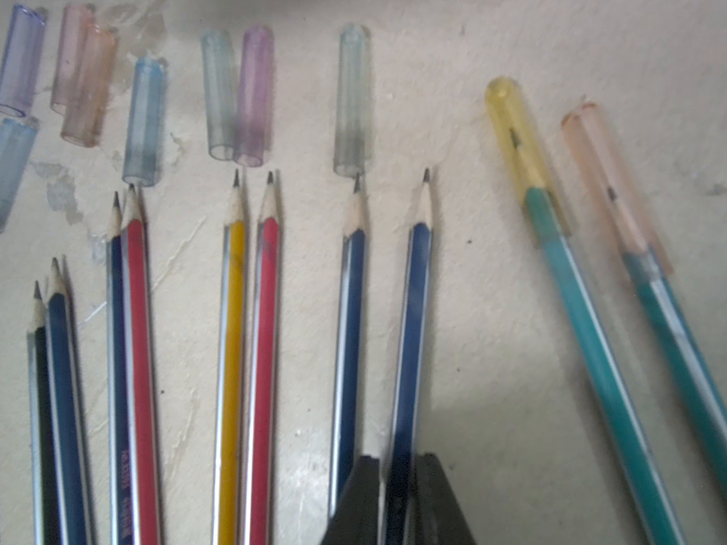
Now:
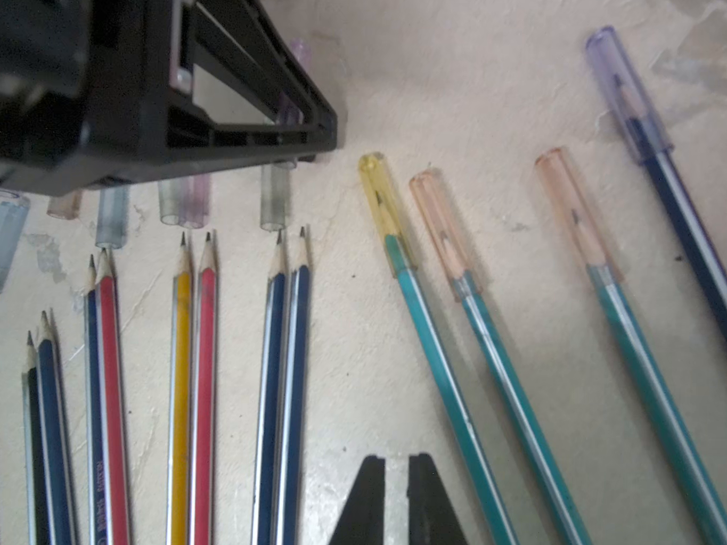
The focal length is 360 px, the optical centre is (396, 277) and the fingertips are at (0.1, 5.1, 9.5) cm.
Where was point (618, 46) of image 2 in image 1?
out of view
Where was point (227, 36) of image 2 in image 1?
out of view
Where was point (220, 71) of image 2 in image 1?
out of view
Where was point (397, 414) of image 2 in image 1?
[529, 429]
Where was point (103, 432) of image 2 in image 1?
[129, 415]
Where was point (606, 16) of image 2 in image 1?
out of view
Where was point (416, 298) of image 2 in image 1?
[573, 277]
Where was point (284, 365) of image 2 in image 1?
[365, 351]
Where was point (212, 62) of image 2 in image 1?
out of view
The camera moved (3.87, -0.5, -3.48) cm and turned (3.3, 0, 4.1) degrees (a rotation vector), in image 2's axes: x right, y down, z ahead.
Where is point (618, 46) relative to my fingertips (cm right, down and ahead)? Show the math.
In image 1: out of view, so can't triangulate
Estimated depth ≈ 12.5 cm
Right of the camera ≈ 7.7 cm
Down from the camera ≈ -7.5 cm
From the fingertips = (right, down, depth) - fingertips = (7.7, -7.5, 12.5) - (0.1, 5.1, 9.5) = (7.6, -12.6, 3.0) cm
Is that point where the fingertips would close? no
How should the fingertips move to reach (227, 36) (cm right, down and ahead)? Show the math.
In image 1: out of view, so can't triangulate
Estimated depth ≈ 12.0 cm
Right of the camera ≈ -5.7 cm
Down from the camera ≈ -7.5 cm
From the fingertips = (right, down, depth) - fingertips = (-5.7, -7.5, 12.0) - (0.1, 5.1, 9.5) = (-5.8, -12.6, 2.5) cm
Is that point where the fingertips would close? no
